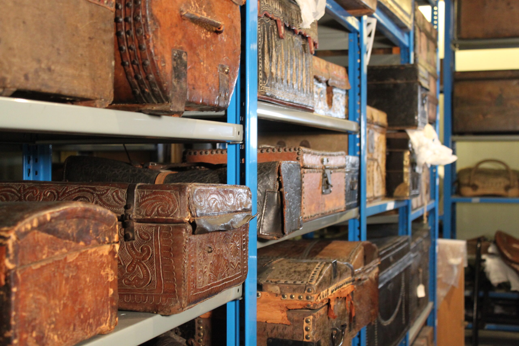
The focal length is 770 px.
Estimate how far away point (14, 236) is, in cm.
167.2
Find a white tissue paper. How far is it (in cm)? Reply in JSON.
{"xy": [429, 148], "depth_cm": 436.8}
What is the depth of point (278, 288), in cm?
253.4
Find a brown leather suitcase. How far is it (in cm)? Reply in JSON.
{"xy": [312, 175], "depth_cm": 277.6}
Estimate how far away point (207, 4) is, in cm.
209.0
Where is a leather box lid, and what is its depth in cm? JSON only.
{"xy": [303, 279], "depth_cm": 254.5}
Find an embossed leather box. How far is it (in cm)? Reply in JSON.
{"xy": [268, 193], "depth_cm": 247.7}
